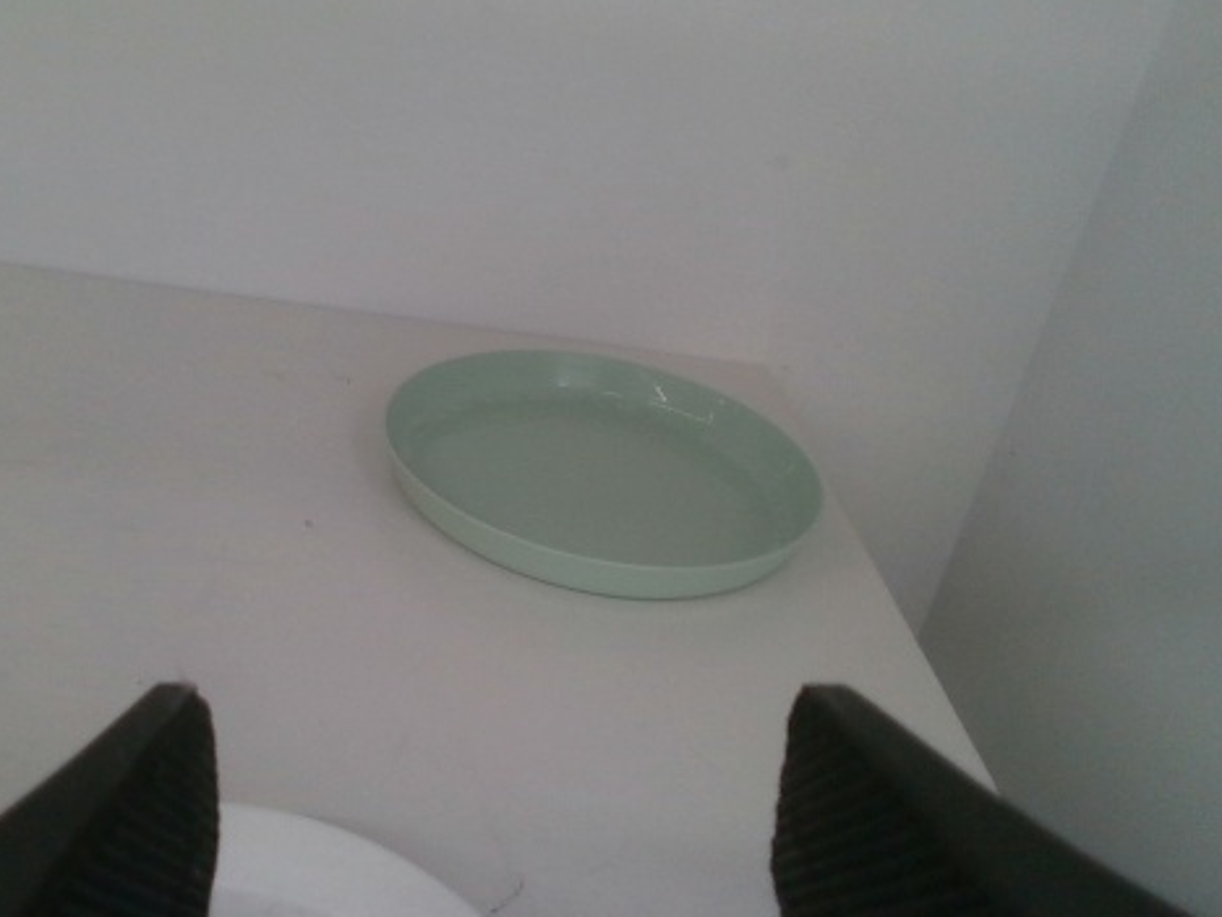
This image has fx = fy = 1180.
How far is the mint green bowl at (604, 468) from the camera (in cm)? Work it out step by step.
Real size ≈ 18.4 cm
Edge pixels: (384, 421), (809, 527)
Size in pixels = √((809 - 384)² + (527 - 421)²) = 438 px
Distance from the camera = focal length × real size / size in pixels = 1180 × 18.4 / 438 = 49.6 cm
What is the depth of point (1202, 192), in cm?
53.2
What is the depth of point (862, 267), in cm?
64.2
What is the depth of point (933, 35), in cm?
58.3
